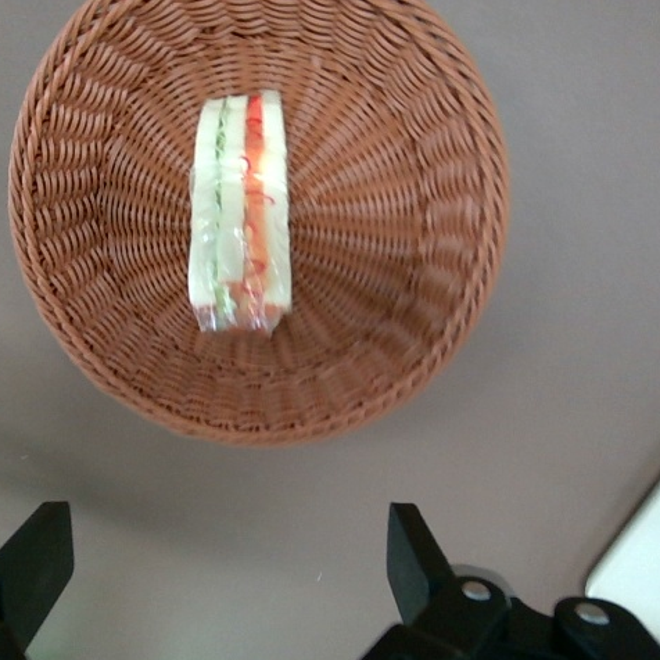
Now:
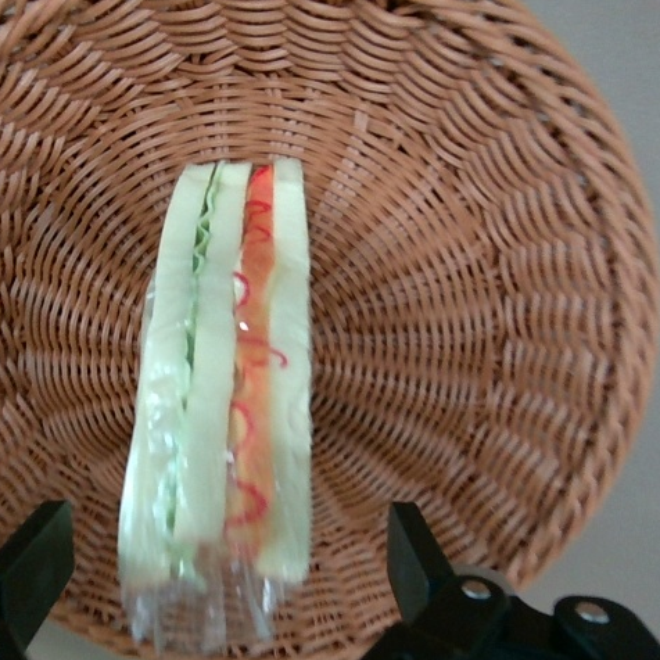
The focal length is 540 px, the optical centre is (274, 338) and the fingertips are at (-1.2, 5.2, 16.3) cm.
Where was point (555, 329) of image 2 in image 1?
[451, 188]
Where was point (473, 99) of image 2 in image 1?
[380, 39]
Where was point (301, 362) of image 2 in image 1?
[282, 201]
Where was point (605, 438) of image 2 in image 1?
[483, 252]
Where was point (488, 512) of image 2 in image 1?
[422, 320]
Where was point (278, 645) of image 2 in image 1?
[289, 423]
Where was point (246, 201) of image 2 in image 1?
[245, 118]
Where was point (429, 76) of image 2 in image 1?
[352, 28]
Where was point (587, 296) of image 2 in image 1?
[464, 160]
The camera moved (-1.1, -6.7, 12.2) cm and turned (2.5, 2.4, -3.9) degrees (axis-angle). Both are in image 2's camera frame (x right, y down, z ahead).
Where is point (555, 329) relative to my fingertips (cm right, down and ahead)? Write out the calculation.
Match in image 1: (451, 188)
Lens distortion: small
With the camera's turn undone = (451, 188) rotated by (-2.5, -2.4, 3.9) degrees = (433, 226)
Parallax in x = 433 - 555 = -122 px
Pixels from centre = 433 - 274 = 159 px
Depth = (focal length * move right - pixels from centre * move ahead) / parallax = (540 * (-1.1) - 159 * 12.2) / (-122) = (-594 - 1939.8) / (-122) = -2533.8 / (-122) = 20.8 cm
Right of the camera = (x - centre x) * depth / focal length = (555 - 274) * 20.8 / 540 = 10.8 cm
Down from the camera = (y - centre y) * depth / focal length = (329 - 338) * 20.8 / 540 = -0.3 cm
Offset = (right, down, depth) - fingertips = (10.8, -0.3, 20.8) - (-1.2, 5.2, 16.3) = (12.0, -5.5, 4.5) cm
Would closing now pinch that exact spot? no
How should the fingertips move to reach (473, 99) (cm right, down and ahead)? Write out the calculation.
Match in image 1: (380, 39)
Lens distortion: small
With the camera's turn undone = (380, 39) rotated by (-2.5, -2.4, 3.9) degrees = (373, 78)
Parallax in x = 373 - 473 = -100 px
Pixels from centre = 373 - 274 = 99 px
Depth = (focal length * move right - pixels from centre * move ahead) / parallax = (540 * (-1.1) - 99 * 12.2) / (-100) = (-594 - 1207.8) / (-100) = -1801.8 / (-100) = 18.0 cm
Right of the camera = (x - centre x) * depth / focal length = (473 - 274) * 18.0 / 540 = 6.6 cm
Down from the camera = (y - centre y) * depth / focal length = (99 - 338) * 18.0 / 540 = -8.0 cm
Offset = (right, down, depth) - fingertips = (6.6, -8.0, 18.0) - (-1.2, 5.2, 16.3) = (7.8, -13.2, 1.7) cm
Would closing now pinch that exact spot? no
